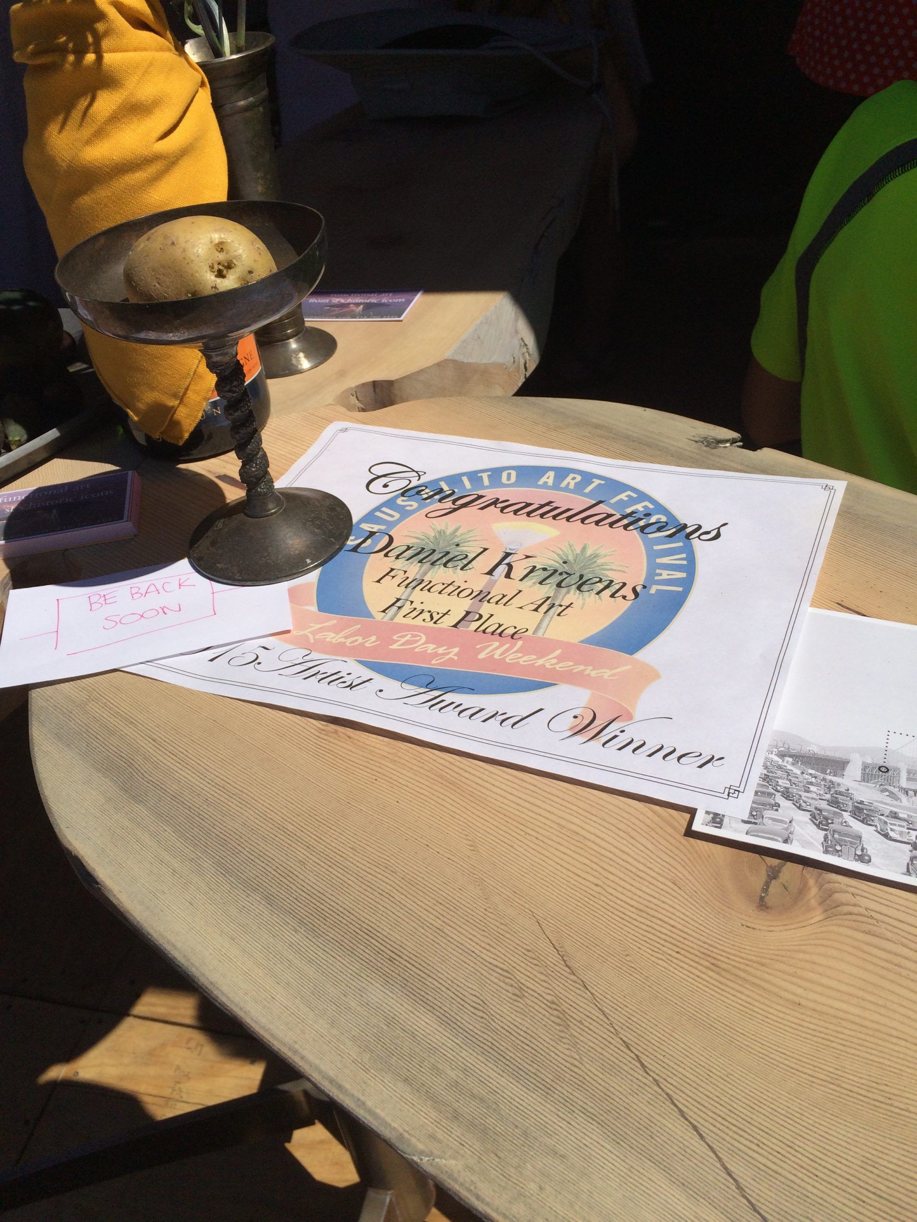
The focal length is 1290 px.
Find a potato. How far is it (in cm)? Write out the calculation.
Pixel: (195, 259)
Edges: (123, 271), (267, 248)
Span in pixels = √((267 − 123)² + (271 − 248)²) = 146 px
Real span ≈ 6.6 cm
Distance from the camera = focal length × real span / span in pixels = 1290 × 6.6 / 146 = 58.3 cm
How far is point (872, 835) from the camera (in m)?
0.51
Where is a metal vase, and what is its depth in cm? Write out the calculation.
Pixel: (258, 180)
Edges: (231, 55), (297, 373)
Span in pixels = √((297 − 231)² + (373 − 55)²) = 325 px
Real span ≈ 20.4 cm
Distance from the camera = focal length × real span / span in pixels = 1290 × 20.4 / 325 = 81.0 cm
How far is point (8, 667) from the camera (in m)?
0.61
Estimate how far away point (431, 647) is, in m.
0.59
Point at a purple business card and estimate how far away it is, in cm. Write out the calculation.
Pixel: (357, 307)
Edges: (302, 309), (412, 304)
Span in pixels = √((412 − 302)² + (309 − 304)²) = 110 px
Real span ≈ 7.8 cm
Distance from the camera = focal length × real span / span in pixels = 1290 × 7.8 / 110 = 91.5 cm
